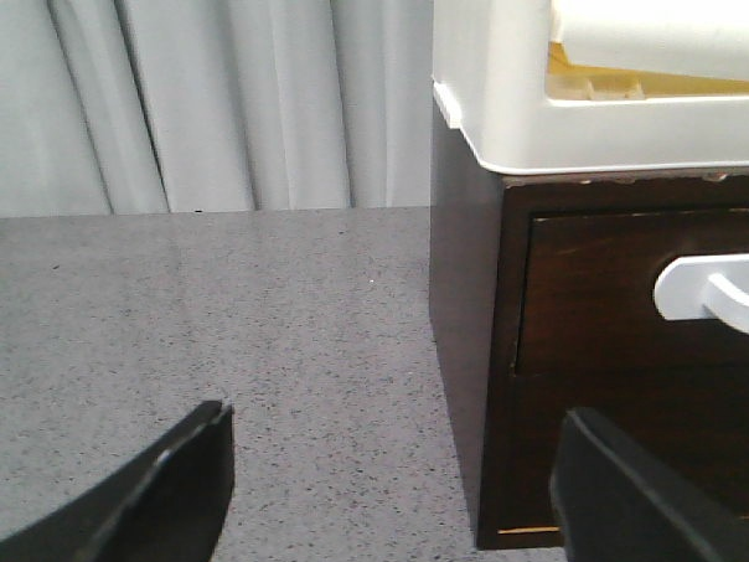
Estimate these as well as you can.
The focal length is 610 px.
- To keep the white curved handle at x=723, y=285 in view, which half of the photo should you cover, the left or right?
= left
- Which direction, left or right, would a camera pan that heads away from the white curved handle?
= left
